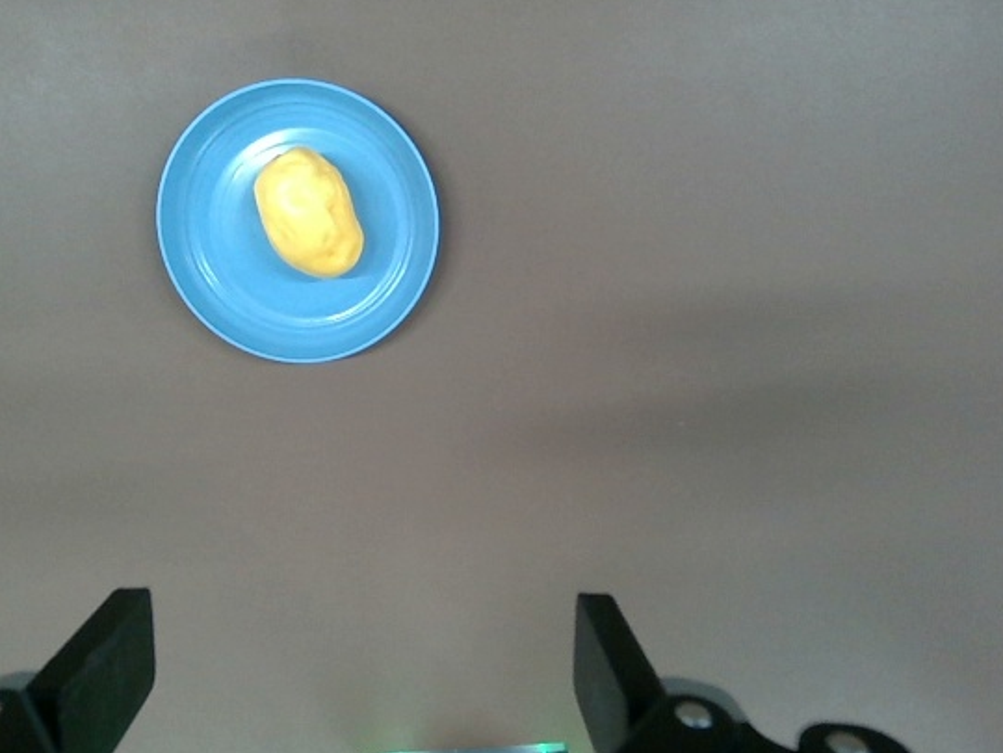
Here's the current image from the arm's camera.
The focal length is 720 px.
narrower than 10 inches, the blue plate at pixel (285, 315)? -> Yes.
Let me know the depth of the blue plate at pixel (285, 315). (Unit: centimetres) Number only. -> 53.6
